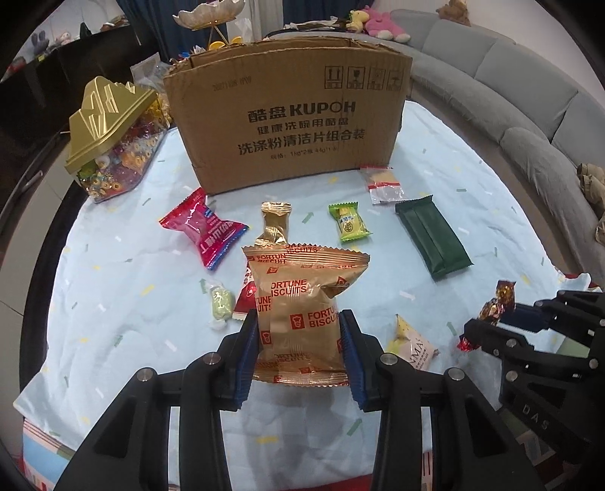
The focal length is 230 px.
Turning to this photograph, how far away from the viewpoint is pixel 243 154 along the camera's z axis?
21.3 cm

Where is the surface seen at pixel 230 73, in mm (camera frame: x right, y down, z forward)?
(-56, -147, 138)

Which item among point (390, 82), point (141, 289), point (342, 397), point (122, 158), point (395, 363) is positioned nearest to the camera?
point (395, 363)

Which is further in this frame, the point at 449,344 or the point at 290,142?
the point at 290,142

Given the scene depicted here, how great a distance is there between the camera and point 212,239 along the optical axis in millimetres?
199

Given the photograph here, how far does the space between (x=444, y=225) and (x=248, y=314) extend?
208mm

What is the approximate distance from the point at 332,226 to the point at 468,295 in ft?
0.499

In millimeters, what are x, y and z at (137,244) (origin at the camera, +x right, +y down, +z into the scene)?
(-189, -14, 223)

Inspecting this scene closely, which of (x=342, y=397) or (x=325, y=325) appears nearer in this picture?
(x=325, y=325)

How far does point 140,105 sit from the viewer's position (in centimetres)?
25.1

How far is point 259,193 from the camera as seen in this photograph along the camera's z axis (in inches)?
9.80

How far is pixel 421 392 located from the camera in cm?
6.1

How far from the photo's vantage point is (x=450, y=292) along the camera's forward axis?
0.592ft

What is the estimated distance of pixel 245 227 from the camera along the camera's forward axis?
0.220 metres

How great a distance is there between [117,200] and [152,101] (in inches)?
7.97

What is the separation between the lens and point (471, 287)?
0.592ft

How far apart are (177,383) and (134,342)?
153mm

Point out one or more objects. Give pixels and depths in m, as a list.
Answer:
- desk (114, 340): 0.165 m
- cardboard box (287, 125): 0.195 m
